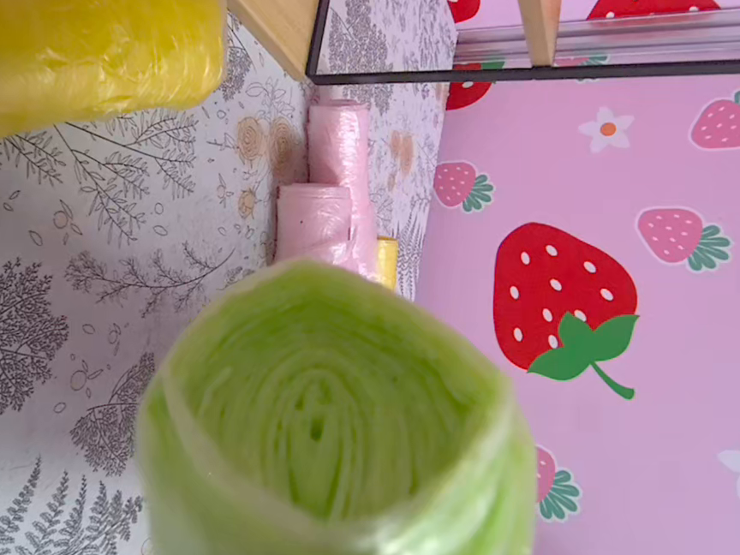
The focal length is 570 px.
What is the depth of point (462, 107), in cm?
80.5
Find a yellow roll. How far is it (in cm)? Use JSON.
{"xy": [74, 28], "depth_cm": 19.9}
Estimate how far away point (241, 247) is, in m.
0.375
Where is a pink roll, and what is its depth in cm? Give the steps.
Location: (314, 207)
Edge pixels: (277, 223), (351, 227)
Size in the image = √((351 − 277)² + (227 − 223)²) = 74 px
True size ≈ 5.0 cm
Depth = focal length × true size / size in the image = 570 × 5.0 / 74 = 38.5 cm
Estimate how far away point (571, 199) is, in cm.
71.0
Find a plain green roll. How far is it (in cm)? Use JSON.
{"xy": [303, 524], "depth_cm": 8.3}
